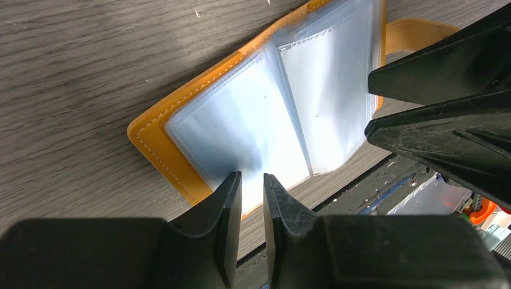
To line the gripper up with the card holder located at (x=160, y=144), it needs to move 37 millimetres left.
